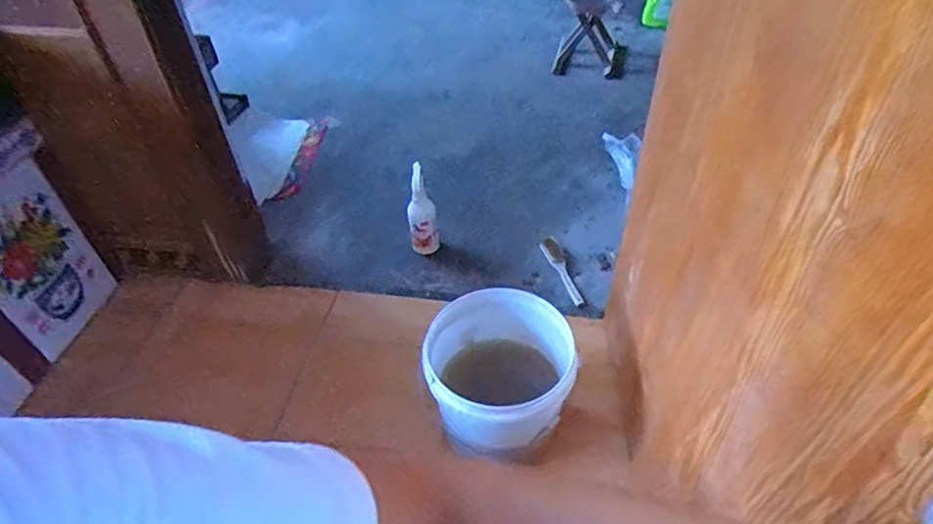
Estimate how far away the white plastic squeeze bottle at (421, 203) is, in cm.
141.7
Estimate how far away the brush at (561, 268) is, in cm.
132.8
